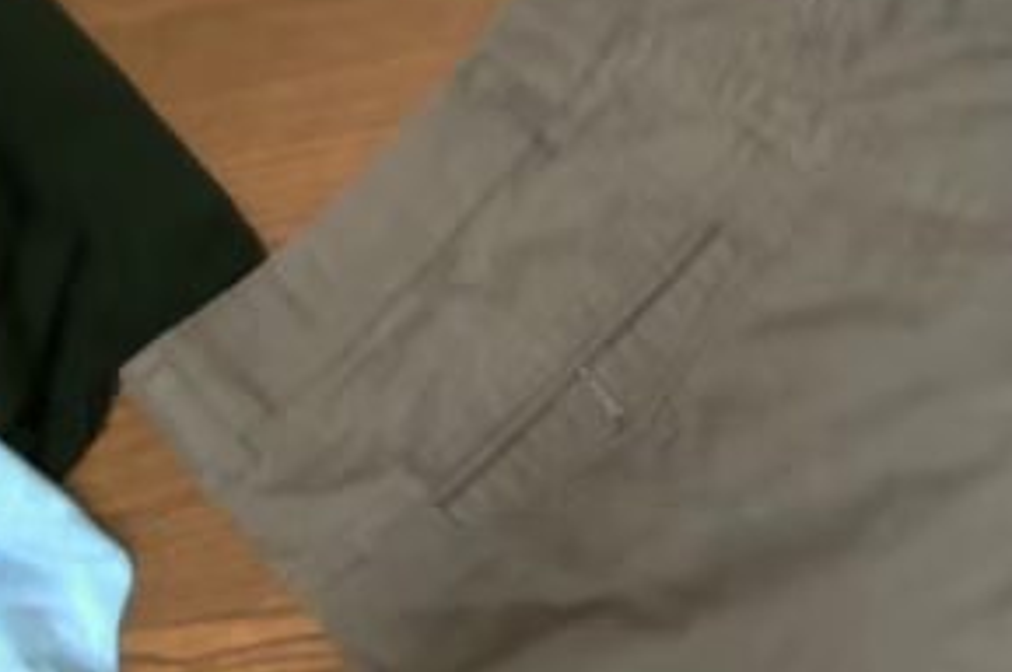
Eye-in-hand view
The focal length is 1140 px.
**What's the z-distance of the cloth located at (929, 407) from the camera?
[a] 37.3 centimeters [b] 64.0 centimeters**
[a] 37.3 centimeters

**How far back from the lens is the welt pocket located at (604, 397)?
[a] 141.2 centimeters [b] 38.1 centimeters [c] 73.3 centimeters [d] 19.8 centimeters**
[b] 38.1 centimeters

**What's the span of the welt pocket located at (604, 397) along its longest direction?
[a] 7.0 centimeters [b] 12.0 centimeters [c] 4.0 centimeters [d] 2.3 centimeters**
[b] 12.0 centimeters

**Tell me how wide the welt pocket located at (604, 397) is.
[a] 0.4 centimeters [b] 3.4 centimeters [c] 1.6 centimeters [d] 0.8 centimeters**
[b] 3.4 centimeters

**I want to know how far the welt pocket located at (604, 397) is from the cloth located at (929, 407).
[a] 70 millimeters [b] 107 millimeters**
[b] 107 millimeters

